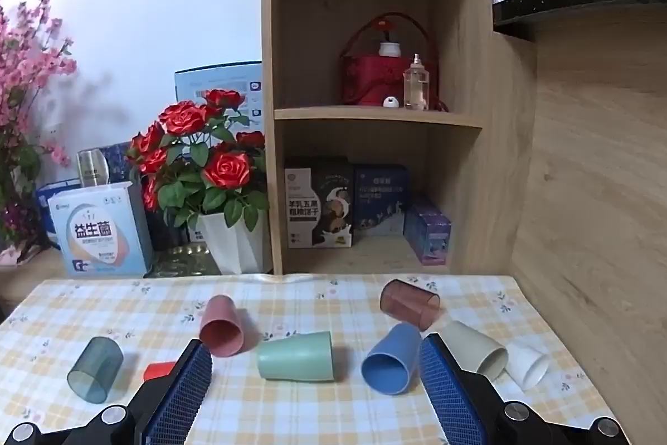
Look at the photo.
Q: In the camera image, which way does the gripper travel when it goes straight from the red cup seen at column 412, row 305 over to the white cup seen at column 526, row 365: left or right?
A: right
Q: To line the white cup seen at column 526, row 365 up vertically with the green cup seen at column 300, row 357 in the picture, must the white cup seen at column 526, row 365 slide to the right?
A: no
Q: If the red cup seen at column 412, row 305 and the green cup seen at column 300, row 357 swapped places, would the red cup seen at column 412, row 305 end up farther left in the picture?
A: yes
